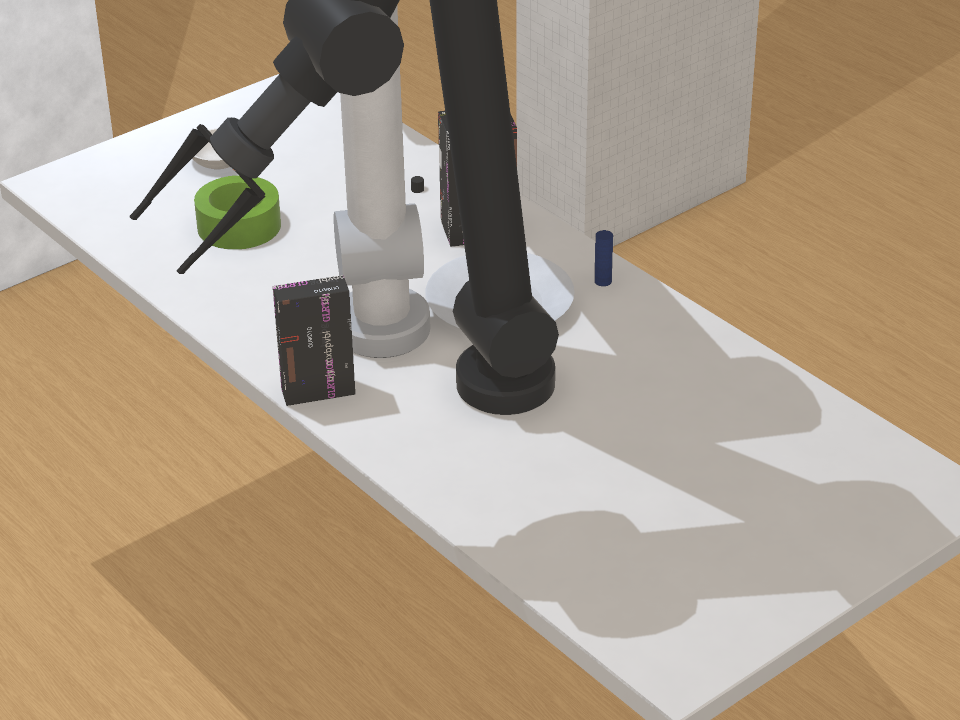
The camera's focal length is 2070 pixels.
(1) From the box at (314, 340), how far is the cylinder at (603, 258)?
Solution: About 0.44 m
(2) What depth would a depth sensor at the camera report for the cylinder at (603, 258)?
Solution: About 2.71 m
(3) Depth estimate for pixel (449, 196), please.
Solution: About 2.77 m
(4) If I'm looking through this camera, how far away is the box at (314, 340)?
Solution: About 2.49 m
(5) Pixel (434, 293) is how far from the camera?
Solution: About 2.70 m
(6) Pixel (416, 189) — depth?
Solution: About 2.93 m
